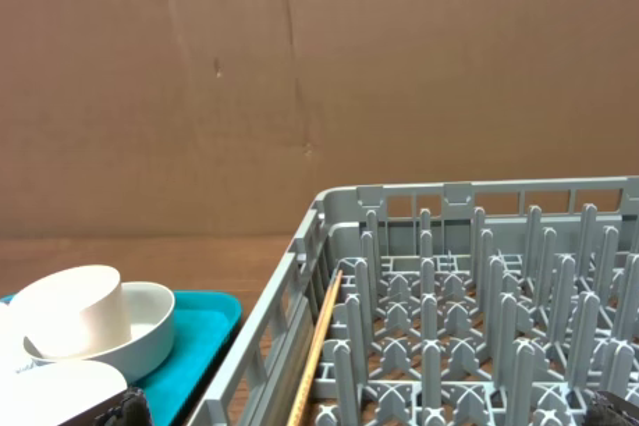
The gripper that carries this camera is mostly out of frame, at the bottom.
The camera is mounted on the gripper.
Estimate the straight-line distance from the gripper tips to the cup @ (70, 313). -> ~31.8 cm
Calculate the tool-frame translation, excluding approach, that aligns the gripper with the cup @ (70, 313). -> 21.7 cm to the left and 10.9 cm down
